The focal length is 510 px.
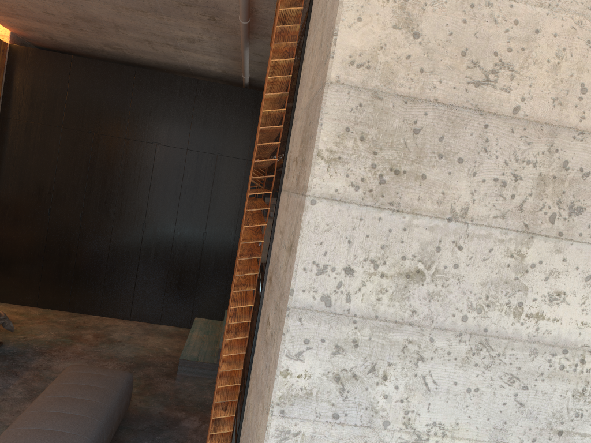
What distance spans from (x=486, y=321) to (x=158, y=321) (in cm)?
581

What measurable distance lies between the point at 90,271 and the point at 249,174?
223 centimetres

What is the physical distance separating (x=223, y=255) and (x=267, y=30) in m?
2.95

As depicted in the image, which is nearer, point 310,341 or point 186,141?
point 310,341

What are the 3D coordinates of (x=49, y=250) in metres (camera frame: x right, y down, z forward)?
(-2.93, 0.34, 6.10)

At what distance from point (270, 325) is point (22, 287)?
5.88 metres

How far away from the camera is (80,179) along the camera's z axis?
607 cm

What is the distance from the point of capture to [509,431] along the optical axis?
97 cm

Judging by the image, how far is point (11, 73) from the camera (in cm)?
591

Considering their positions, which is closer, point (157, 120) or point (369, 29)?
point (369, 29)

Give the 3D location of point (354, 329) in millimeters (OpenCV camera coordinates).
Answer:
(106, 194, 922)

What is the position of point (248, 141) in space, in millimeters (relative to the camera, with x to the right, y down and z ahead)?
(-572, -971, 6219)

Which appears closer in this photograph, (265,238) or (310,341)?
(310,341)

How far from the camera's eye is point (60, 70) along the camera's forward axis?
5.96m

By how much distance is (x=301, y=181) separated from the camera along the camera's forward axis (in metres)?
1.02

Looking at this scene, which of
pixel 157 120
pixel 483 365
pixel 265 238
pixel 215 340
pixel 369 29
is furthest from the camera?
pixel 157 120

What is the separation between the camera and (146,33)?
4944mm

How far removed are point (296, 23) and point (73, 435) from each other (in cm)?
249

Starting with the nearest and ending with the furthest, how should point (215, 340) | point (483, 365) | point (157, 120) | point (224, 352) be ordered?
1. point (483, 365)
2. point (224, 352)
3. point (215, 340)
4. point (157, 120)

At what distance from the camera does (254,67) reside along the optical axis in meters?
5.64

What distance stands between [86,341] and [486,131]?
524cm

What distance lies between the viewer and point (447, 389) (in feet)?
3.11

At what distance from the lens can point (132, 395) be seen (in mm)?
4256
